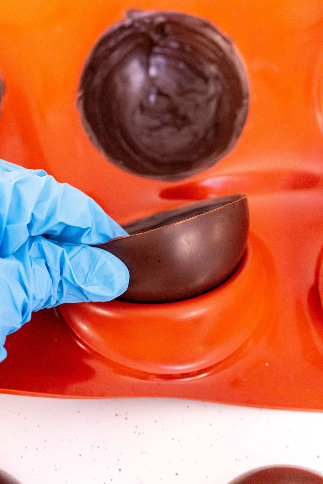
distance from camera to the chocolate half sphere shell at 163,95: 20.0 centimeters
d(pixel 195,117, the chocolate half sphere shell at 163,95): 1.6 centimeters
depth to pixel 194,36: 18.8 centimeters
